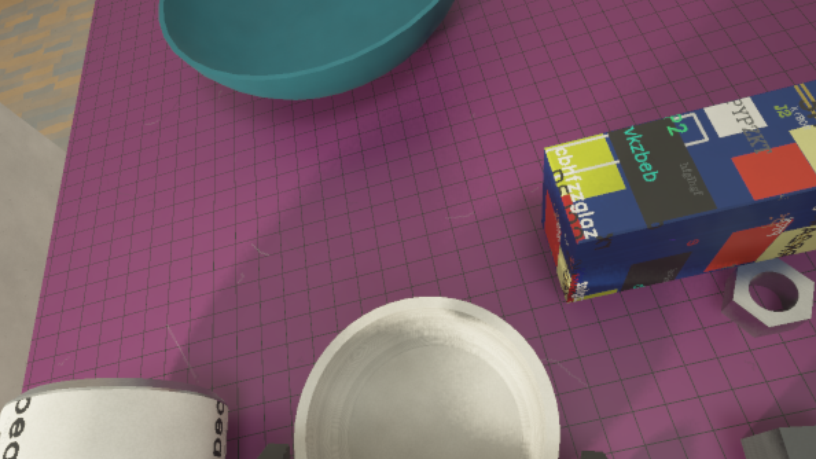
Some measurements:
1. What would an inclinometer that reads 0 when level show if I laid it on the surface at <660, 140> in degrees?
0
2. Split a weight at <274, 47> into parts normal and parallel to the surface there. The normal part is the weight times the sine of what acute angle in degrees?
84
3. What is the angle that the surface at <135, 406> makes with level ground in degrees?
44
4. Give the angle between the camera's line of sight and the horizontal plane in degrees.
57
